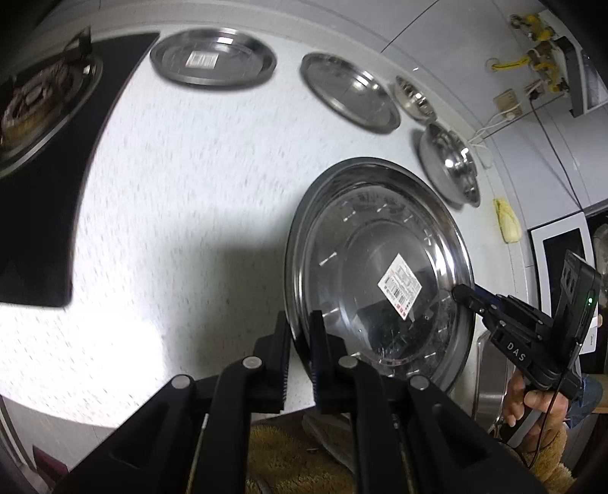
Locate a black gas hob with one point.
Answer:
(41, 113)

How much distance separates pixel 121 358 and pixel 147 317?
0.040m

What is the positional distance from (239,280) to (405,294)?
0.435 ft

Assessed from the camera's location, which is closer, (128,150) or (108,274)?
(108,274)

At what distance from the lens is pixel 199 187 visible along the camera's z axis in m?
0.175

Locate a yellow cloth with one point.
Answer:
(507,218)

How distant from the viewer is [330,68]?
0.306m

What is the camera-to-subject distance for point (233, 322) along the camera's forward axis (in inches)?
6.47

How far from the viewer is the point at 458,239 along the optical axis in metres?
0.203

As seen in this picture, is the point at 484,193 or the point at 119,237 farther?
the point at 484,193

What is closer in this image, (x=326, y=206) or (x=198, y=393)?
(x=198, y=393)

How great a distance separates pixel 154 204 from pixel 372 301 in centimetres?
18.1

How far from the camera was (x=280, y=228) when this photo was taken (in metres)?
0.199

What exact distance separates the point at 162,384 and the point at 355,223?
0.184 metres

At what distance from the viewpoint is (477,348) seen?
1.047 ft

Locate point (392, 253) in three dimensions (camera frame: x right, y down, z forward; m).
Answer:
(0.073, -0.002, 0.177)

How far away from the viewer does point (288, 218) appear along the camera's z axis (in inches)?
8.07

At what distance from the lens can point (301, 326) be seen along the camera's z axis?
0.120 meters

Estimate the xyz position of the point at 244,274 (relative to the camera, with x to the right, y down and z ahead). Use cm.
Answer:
(-4.3, 1.4, 17.7)

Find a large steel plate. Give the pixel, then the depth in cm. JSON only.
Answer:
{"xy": [380, 266], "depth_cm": 16.9}
